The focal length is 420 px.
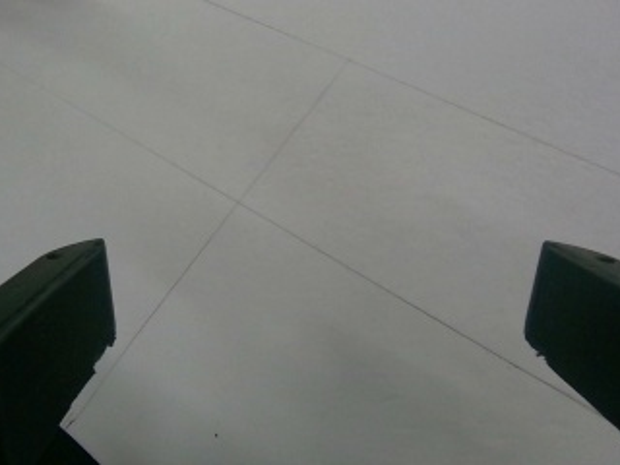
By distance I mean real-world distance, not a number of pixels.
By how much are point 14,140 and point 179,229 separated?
104mm

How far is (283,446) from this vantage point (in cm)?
14.6

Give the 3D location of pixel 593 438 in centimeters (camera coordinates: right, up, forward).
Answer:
(9.3, -6.8, 14.5)

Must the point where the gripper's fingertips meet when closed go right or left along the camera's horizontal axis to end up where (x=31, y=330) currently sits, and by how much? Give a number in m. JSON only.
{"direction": "left", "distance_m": 0.042}

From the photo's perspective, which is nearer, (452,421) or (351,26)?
(452,421)

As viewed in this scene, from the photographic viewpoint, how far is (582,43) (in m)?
0.209

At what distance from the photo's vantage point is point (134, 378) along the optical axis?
15.5 centimetres

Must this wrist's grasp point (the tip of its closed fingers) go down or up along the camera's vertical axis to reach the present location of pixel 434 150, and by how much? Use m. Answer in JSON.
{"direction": "up", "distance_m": 0.043}

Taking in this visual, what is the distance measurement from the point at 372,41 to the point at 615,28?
114 mm

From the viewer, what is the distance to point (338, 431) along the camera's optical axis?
14.7cm

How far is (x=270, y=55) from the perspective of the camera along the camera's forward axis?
21.4cm

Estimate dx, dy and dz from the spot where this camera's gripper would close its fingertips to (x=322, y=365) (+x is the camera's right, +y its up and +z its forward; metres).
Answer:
(0.004, -0.042, 0.043)

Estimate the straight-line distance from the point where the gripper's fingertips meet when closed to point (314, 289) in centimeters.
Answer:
5.6

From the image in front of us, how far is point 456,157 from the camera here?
0.187 meters

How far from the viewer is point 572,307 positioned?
3.30 inches

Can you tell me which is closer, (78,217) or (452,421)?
(452,421)

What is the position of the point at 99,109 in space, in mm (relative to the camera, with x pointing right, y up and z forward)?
(-106, 62, 205)

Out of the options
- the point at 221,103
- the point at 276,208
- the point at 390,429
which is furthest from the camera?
the point at 221,103

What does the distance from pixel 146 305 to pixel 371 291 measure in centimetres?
9.0

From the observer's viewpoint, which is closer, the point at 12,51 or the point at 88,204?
the point at 88,204

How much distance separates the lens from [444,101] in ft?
0.652

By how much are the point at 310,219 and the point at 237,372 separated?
68 mm

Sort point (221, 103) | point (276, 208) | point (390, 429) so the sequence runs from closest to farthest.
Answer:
point (390, 429) < point (276, 208) < point (221, 103)

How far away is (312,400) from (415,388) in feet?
0.120

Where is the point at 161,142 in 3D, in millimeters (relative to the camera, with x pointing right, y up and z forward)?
(-71, 43, 196)

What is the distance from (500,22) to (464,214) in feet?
0.360

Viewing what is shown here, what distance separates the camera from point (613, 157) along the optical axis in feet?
0.606
